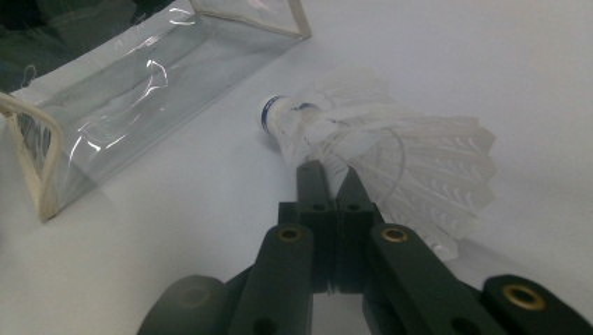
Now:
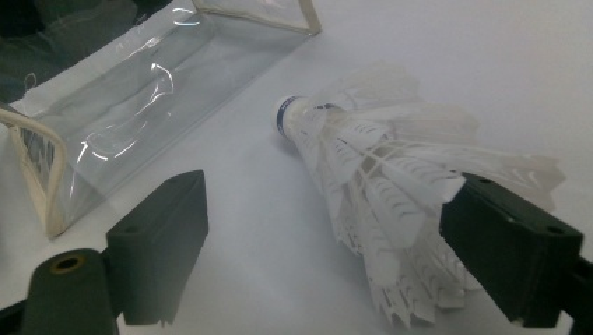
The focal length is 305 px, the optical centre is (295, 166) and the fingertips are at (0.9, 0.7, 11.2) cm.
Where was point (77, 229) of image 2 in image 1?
[69, 213]
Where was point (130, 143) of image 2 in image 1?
[123, 134]
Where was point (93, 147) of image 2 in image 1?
[87, 136]
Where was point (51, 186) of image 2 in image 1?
[46, 170]
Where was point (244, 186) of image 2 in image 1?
[228, 178]
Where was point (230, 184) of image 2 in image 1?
[215, 176]
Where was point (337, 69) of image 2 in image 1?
[324, 71]
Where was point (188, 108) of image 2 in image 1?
[180, 103]
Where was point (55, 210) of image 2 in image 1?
[49, 193]
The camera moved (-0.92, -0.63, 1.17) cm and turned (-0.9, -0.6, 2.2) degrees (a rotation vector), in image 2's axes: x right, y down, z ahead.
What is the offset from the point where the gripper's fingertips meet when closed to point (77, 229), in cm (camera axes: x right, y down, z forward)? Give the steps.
Same point in image 1: (69, 213)
Lens distortion: small
Without the rotation = (69, 213) rotated by (0.9, 0.6, -2.2) degrees = (76, 216)
Disparity in y = 216 - 229 = -13 px
Pixels from centre = 216 - 166 = 50 px
Depth = (focal length × move down - pixels from centre × move ahead) / disparity = (305 × (-0.63) - 50 × 1.17) / (-13) = (-192.15 - 58.5) / (-13) = -250.65 / (-13) = 19.3 cm
Right of the camera ≈ -14.0 cm
Down from the camera ≈ 4.0 cm
From the fingertips = (right, down, depth) - fingertips = (-14.0, 4.0, 19.3) - (0.9, 0.7, 11.2) = (-14.9, 3.3, 8.1) cm
If I closed now, would that point be between the fingertips? no
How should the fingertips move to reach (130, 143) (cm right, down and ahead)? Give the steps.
Same point in image 1: (123, 134)
Lens distortion: small
Without the rotation = (123, 134) rotated by (0.9, 0.6, -2.2) degrees = (126, 136)
Disparity in y = 136 - 143 = -7 px, too small to triangulate
Depth by eye ≈ 23.4 cm
Right of the camera = (x - centre x) × depth / focal length = (130 - 295) × 23.4 / 305 = -12.7 cm
Down from the camera = (y - centre y) × depth / focal length = (143 - 166) × 23.4 / 305 = -1.8 cm
From the fingertips = (right, down, depth) - fingertips = (-12.7, -1.8, 23.4) - (0.9, 0.7, 11.2) = (-13.6, -2.5, 12.2) cm
If I closed now, would that point be between the fingertips? no
